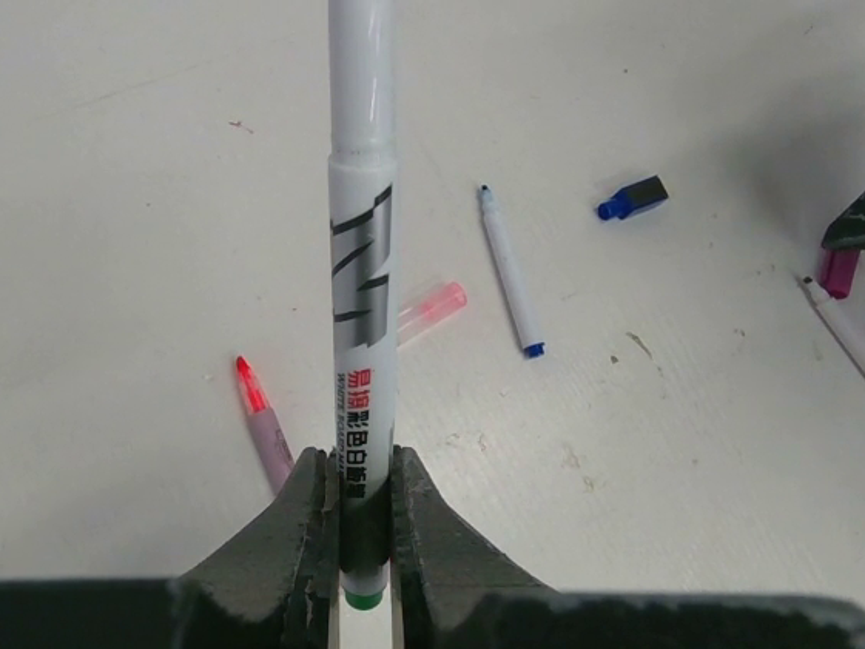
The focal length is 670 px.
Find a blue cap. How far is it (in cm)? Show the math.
Position in the image: (634, 198)
Edges: (598, 212), (663, 188)
Size in the image = √((663 − 598)² + (212 − 188)²) = 69 px
True size ≈ 3.4 cm
Distance = focal length × true size ÷ size in the image = 670 × 3.4 ÷ 69 = 33.0 cm
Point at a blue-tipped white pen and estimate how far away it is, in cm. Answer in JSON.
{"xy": [509, 275], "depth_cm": 31.0}
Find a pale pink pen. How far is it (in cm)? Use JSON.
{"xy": [262, 424], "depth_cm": 27.9}
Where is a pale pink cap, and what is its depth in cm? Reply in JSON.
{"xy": [429, 309], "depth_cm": 30.5}
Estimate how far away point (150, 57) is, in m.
0.31
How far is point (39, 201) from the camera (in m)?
0.29
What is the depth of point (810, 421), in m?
0.33
